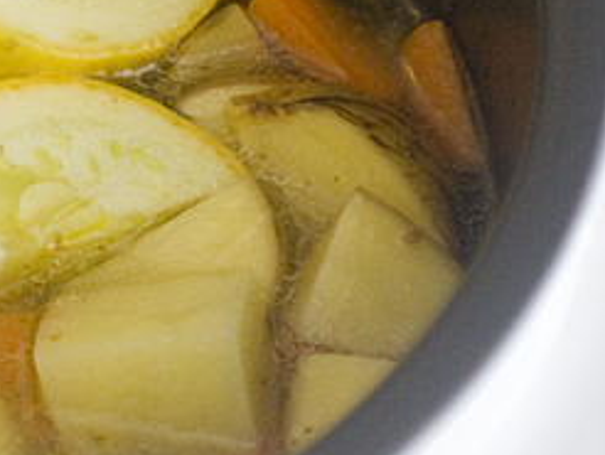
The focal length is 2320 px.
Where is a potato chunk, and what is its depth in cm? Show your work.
Position in the image: (156, 365)
Endpoints: (38, 375), (269, 355)
Size in the image = √((269 − 38)² + (375 − 355)²) = 232 px
Real size ≈ 2.6 cm
Depth = focal length × real size / size in the image = 2320 × 2.6 / 232 = 26.0 cm
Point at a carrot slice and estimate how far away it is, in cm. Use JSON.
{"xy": [325, 40], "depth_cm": 30.4}
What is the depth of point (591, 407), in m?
0.23
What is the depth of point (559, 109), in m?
0.23
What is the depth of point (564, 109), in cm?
23.5
